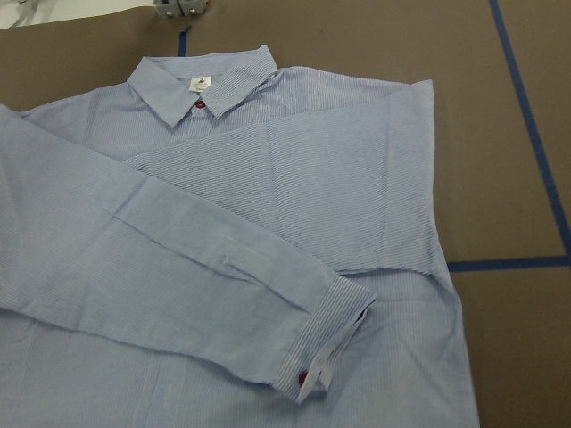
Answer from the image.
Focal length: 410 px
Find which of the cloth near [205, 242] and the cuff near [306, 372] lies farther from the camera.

The cloth, it's more distant.

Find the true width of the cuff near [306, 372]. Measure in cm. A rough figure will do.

roughly 4 cm

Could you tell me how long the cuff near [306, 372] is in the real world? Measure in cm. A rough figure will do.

Looks like 11 cm.

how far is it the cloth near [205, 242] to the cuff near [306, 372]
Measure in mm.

Around 162 mm.

